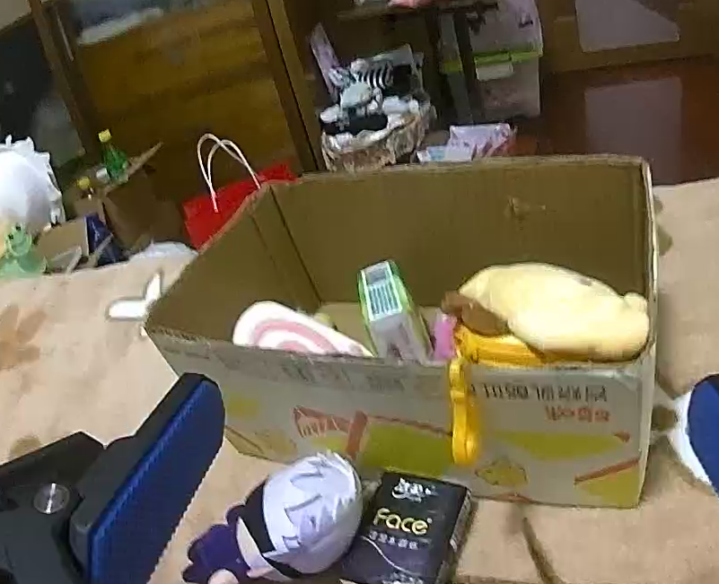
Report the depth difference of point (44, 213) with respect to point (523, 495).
~33.0 inches

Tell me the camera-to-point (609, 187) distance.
~10.8 inches

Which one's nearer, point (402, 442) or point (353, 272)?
point (402, 442)

